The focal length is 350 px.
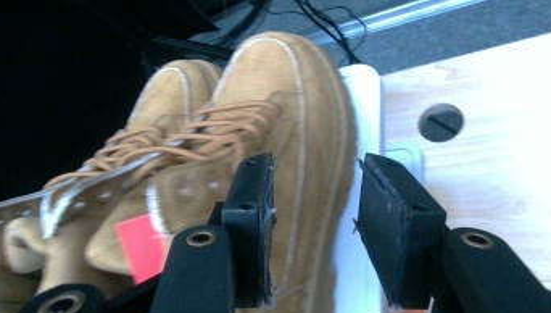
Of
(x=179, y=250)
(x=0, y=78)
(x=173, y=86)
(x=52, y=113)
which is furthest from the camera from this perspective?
(x=52, y=113)

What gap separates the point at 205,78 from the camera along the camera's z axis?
1.047 feet

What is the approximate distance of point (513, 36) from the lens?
3.345 ft

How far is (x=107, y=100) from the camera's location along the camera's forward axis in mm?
1396

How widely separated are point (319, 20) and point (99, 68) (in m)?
0.900

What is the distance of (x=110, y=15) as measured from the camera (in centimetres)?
139.1

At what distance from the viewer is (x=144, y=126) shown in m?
0.283

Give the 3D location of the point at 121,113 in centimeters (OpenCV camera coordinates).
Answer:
(-62.8, -17.4, 144.8)

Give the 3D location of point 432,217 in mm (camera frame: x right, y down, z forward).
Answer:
(33, 13, 73)

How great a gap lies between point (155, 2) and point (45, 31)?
433 mm

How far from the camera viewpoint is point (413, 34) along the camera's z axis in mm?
1202

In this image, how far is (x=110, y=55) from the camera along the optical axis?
1.442 metres

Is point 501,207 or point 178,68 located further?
point 501,207

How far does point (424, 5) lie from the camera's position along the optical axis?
1216 millimetres

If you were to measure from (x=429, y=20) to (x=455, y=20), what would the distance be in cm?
8.3

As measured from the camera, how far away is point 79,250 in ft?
0.585

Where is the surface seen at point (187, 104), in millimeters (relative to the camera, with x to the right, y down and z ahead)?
(-73, -44, 296)

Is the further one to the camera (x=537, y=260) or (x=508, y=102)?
(x=508, y=102)

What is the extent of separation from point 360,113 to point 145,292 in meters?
0.229

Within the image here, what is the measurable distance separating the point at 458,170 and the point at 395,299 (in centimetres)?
34.8

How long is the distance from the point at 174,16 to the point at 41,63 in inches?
22.83

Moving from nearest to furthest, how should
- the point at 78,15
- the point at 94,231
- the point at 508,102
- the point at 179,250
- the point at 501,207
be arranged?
the point at 179,250, the point at 94,231, the point at 501,207, the point at 508,102, the point at 78,15

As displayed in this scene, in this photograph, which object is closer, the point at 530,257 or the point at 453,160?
the point at 530,257
